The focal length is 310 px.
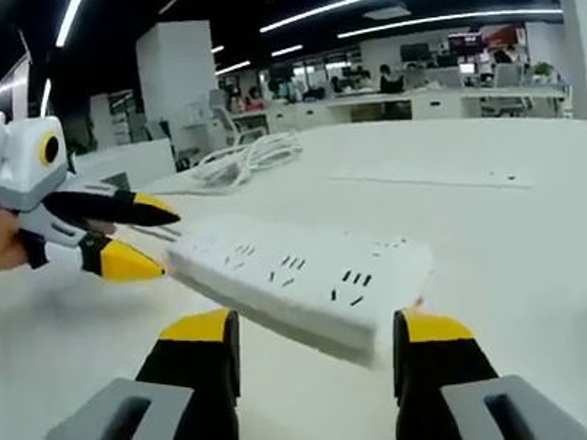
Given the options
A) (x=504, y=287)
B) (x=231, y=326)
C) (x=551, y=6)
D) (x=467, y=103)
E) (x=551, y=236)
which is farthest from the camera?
(x=551, y=6)

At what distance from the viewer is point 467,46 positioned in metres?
3.841

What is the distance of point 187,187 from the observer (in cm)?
57.2

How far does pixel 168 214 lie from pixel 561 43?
19.429 ft

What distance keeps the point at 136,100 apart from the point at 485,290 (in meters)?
5.829

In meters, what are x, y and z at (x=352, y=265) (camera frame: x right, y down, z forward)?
(0.035, 0.027, 0.181)

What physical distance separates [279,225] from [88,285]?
221 millimetres

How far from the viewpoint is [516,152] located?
16.61 inches

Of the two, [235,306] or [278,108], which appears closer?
[235,306]

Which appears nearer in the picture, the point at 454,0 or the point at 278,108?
the point at 278,108

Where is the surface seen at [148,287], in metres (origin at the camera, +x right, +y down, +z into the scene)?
(-0.136, 0.066, 0.262)

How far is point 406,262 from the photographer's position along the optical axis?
0.180 metres

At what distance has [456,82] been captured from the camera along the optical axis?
2.808 m

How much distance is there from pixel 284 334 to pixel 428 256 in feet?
0.350

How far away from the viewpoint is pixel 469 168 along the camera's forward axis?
397 mm

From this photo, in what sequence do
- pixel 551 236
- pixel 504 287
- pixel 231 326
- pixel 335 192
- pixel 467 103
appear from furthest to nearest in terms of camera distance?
pixel 467 103
pixel 335 192
pixel 551 236
pixel 504 287
pixel 231 326

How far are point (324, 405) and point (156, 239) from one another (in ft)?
1.021

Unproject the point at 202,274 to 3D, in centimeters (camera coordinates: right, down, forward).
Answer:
(-7.3, 4.5, 23.9)

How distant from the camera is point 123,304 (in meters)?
0.238

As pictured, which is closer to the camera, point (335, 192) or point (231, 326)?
point (231, 326)

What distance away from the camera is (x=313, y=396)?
5.41 inches

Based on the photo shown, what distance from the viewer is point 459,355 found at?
0.246ft

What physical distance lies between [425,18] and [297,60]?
7.987 ft
